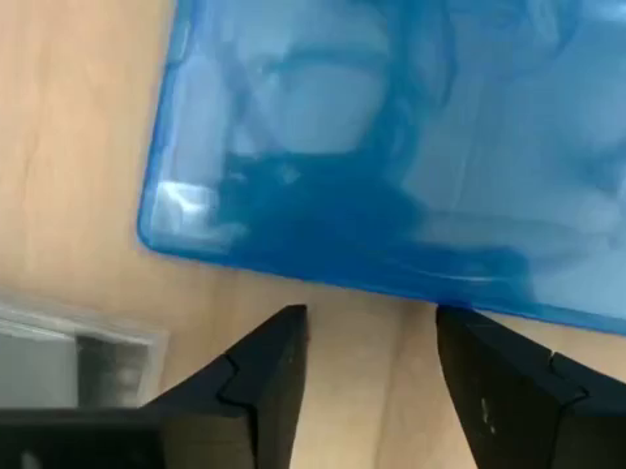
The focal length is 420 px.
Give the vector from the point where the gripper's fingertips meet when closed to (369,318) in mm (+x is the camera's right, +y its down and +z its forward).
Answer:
(-2, -2, -18)

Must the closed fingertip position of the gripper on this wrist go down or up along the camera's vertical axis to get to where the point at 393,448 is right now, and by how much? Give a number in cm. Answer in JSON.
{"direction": "down", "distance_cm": 2.8}

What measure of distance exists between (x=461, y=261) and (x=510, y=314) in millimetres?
16

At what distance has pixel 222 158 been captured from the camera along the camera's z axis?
90 millimetres

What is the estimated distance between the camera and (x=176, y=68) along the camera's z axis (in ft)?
0.286

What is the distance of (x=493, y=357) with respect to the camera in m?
0.074

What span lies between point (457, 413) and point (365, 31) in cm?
8.5

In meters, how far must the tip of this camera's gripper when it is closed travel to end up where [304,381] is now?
0.024

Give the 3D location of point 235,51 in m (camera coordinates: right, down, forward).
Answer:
(-0.016, -0.038, 0.088)

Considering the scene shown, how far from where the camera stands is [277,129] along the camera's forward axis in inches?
3.54

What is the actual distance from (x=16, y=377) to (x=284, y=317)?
2.31 inches

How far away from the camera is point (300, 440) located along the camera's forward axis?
3.66 inches

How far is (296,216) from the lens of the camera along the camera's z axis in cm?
9.0

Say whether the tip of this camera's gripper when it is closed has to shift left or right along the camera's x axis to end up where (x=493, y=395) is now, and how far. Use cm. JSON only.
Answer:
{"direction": "right", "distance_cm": 1.9}

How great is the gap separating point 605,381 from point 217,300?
7.1 centimetres

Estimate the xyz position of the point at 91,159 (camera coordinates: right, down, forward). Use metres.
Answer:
(-0.045, -0.015, 0.088)

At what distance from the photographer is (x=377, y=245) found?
0.090m

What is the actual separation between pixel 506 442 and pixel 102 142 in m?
0.095

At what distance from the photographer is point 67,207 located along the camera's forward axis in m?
0.089

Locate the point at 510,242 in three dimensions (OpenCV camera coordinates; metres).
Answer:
(0.043, 0.002, 0.089)

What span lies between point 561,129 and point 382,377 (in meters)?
0.066

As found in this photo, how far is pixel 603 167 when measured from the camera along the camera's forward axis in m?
0.087
